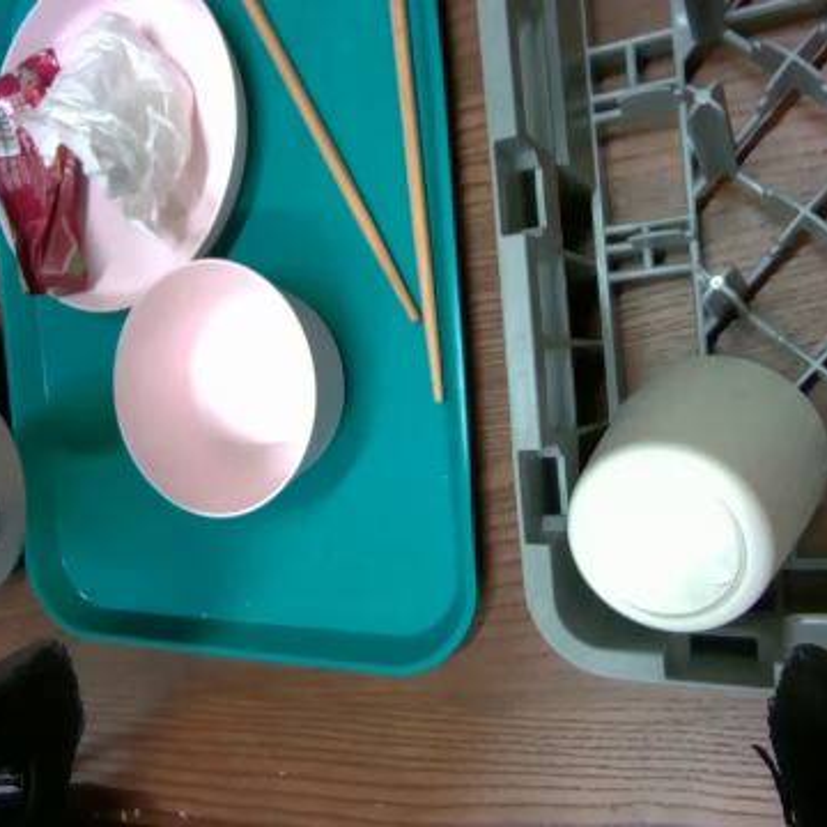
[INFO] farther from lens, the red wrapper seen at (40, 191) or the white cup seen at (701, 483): red wrapper
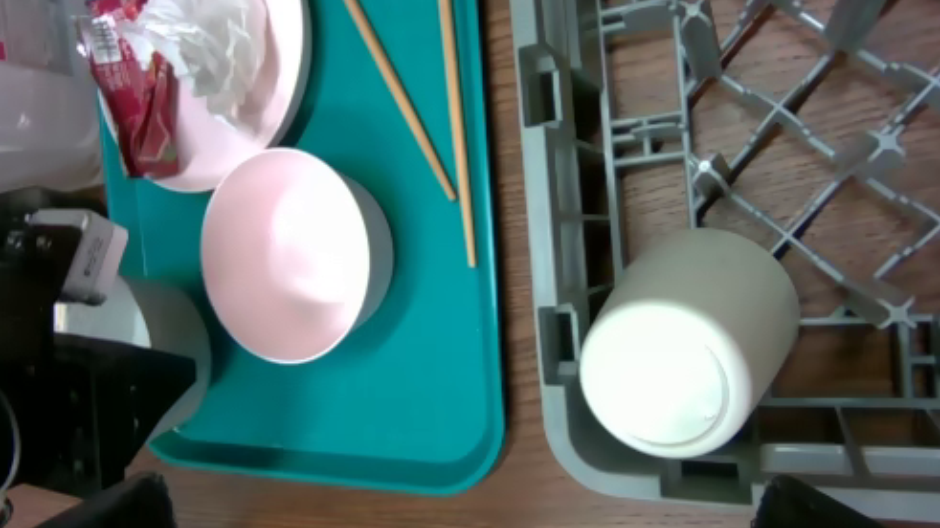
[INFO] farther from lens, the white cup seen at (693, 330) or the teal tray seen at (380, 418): teal tray
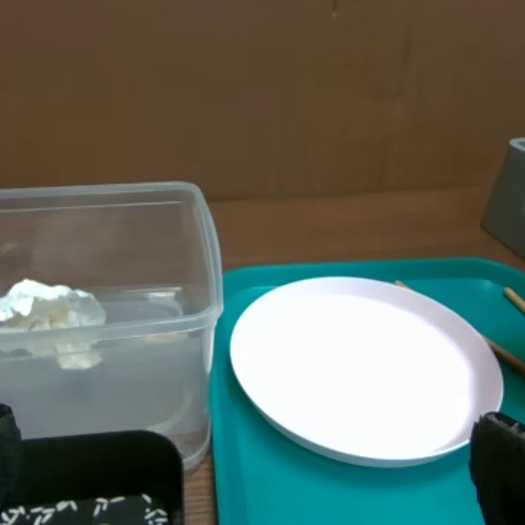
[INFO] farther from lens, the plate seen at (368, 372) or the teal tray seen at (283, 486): plate
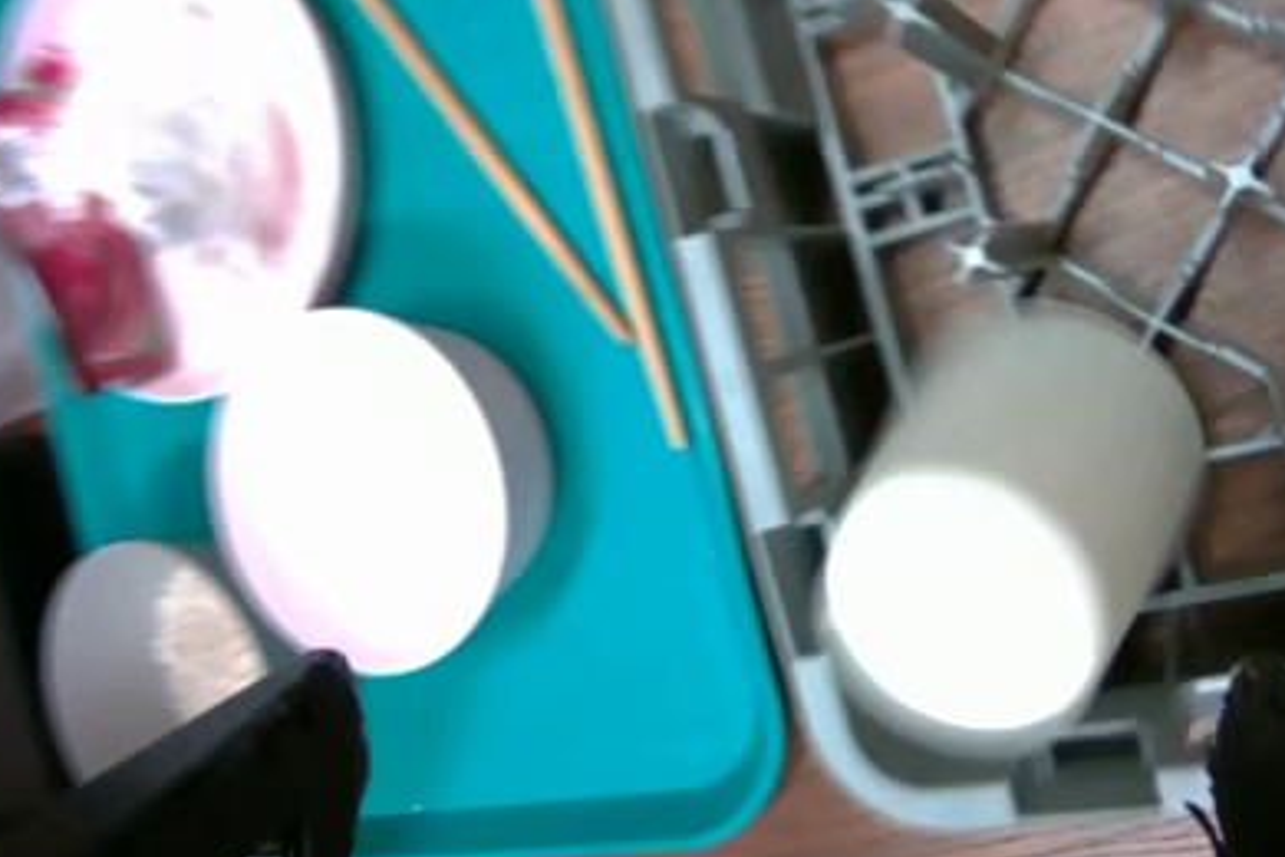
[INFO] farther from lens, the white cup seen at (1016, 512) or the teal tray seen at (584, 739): teal tray
